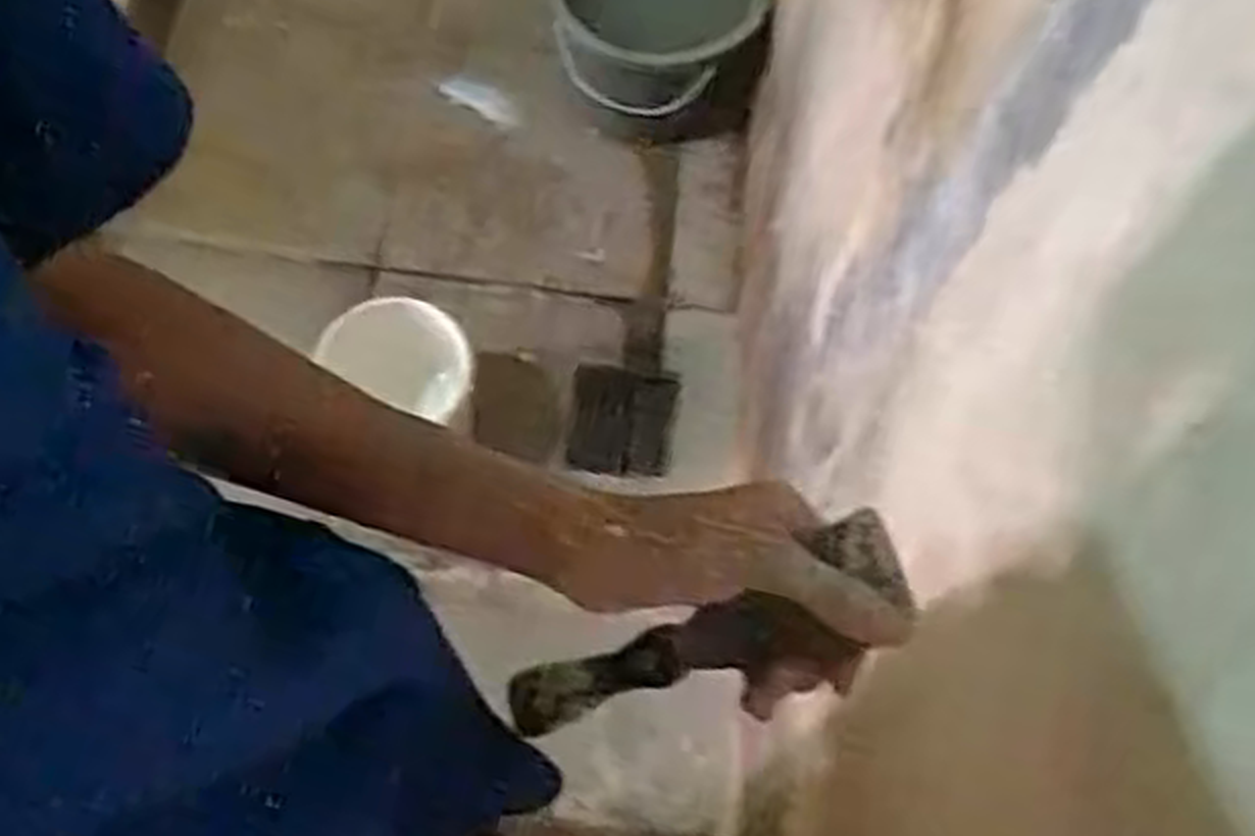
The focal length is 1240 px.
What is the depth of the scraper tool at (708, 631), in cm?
51.4
